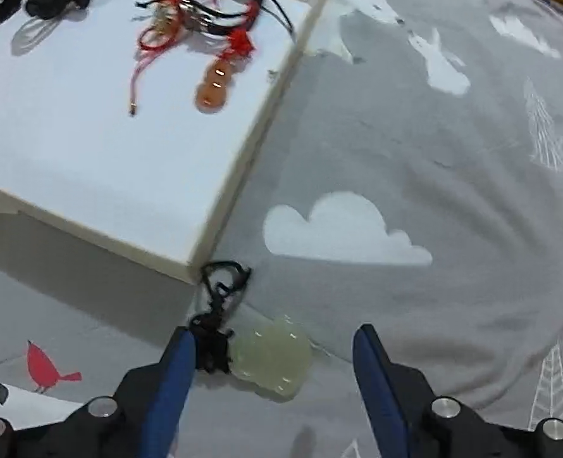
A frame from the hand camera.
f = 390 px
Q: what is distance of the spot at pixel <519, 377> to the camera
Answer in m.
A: Roughly 0.164 m.
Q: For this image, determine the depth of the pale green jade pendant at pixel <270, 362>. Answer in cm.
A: Roughly 15.9 cm.
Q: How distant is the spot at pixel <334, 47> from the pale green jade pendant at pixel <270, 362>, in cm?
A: Roughly 18.9 cm.
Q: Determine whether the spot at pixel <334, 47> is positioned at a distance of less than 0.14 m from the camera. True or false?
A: False.
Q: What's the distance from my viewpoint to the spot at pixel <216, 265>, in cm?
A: Roughly 17.1 cm.
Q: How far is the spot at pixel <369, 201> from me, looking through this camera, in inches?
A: Roughly 7.5 in.
